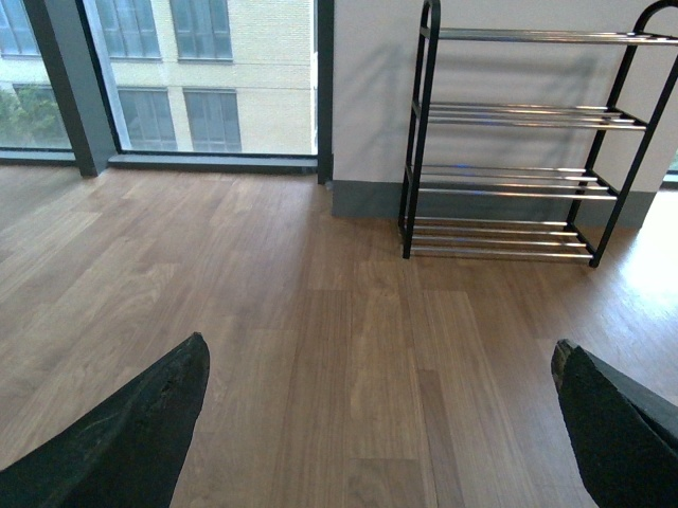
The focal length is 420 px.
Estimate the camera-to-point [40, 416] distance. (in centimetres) Around 66.7 centimetres.
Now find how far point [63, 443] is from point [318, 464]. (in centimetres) About 60.4 centimetres apart.
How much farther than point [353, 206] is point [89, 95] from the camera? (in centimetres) It's 30.5 centimetres farther away.
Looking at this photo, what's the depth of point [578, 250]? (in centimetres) Estimated at 112.0 centimetres.
